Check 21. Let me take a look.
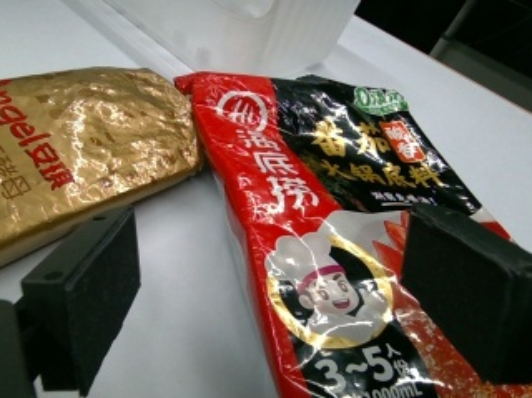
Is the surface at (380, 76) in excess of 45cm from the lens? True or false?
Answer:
false
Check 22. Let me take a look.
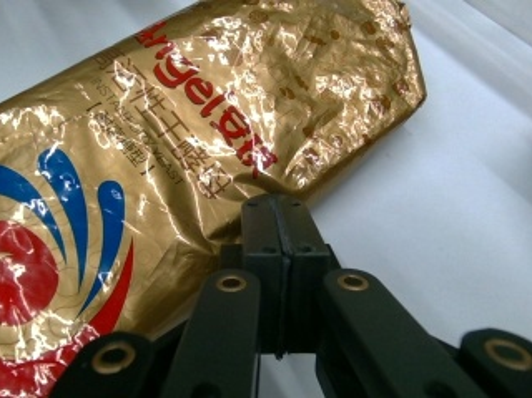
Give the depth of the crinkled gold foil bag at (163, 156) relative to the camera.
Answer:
approximately 9.0cm
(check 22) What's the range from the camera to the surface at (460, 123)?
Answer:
approximately 13.9cm
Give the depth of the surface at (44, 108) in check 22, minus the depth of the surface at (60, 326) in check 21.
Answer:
2.9cm
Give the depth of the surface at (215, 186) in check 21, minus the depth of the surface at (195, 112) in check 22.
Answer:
8.7cm
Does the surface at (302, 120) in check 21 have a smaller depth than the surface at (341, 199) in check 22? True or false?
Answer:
false
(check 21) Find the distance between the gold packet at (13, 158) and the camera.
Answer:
approximately 12.5cm
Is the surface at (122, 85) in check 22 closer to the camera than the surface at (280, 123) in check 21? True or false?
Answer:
true
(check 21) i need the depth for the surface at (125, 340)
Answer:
approximately 12.1cm
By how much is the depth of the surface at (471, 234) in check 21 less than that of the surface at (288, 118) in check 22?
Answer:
2.1cm
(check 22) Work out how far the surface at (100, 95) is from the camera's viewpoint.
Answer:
approximately 9.1cm
